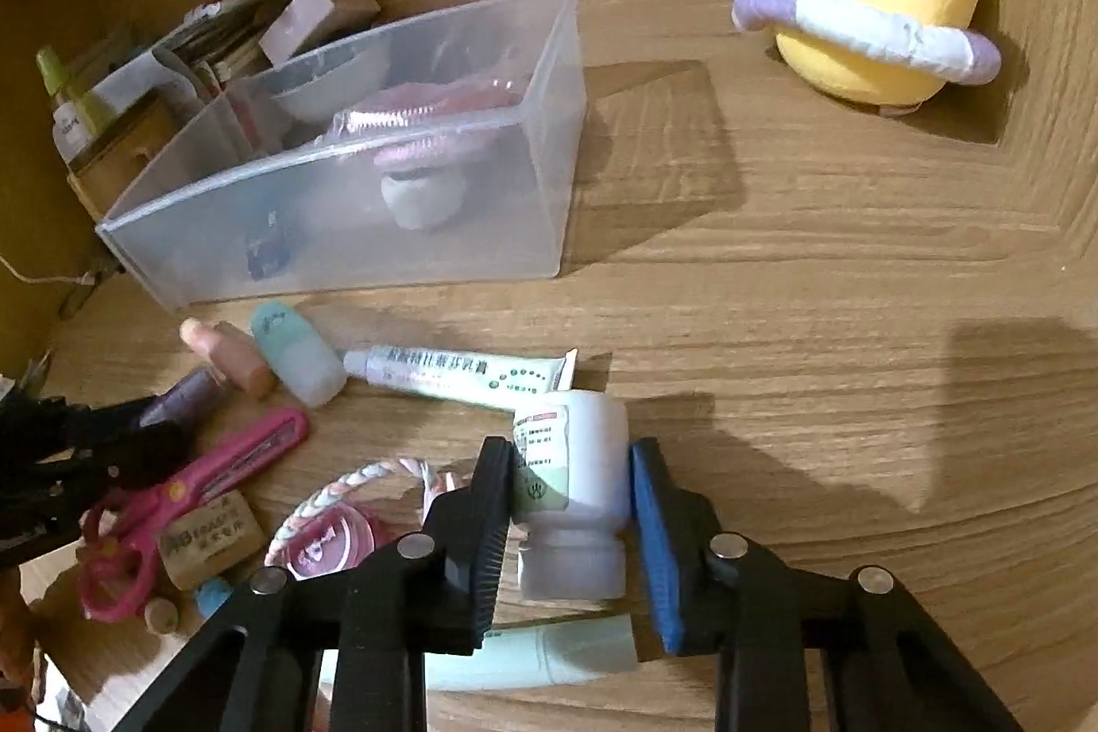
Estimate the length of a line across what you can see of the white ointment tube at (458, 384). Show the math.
Physical size: about 1.6 cm
Edge pixels: (458, 402), (460, 351)
Apparent size = sqrt((460 - 458)^2 + (402 - 351)^2) = 51 px
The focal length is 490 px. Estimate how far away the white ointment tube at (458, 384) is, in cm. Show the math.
Distance = focal length * physical size / apparent size = 490 * 1.6 / 51 = 15.4 cm
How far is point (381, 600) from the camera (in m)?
0.06
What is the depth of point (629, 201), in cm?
20.7
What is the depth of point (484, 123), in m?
0.13
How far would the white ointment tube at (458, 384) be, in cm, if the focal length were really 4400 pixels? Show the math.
Distance = focal length * physical size / apparent size = 4400 * 1.6 / 51 = 138.0 cm
